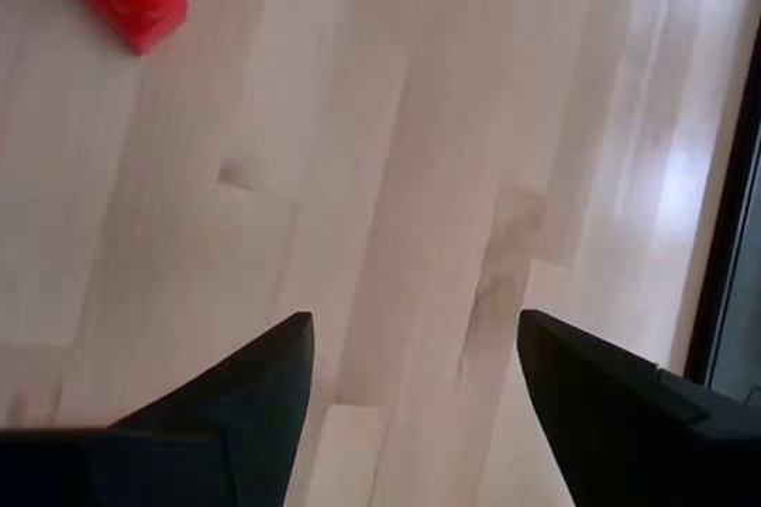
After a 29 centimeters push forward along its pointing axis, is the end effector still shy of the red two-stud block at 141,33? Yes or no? no
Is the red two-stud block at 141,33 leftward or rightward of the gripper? left
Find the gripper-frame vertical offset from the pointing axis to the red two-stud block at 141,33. 7.7 centimeters up
